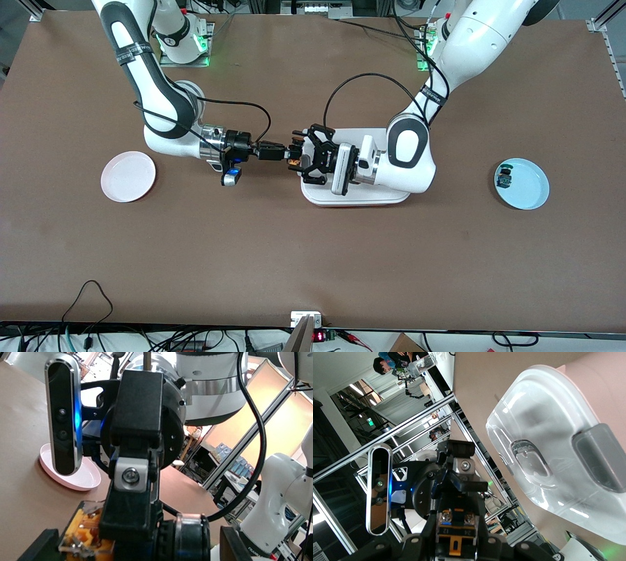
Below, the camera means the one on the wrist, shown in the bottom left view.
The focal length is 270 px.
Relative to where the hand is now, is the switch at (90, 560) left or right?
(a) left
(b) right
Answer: a
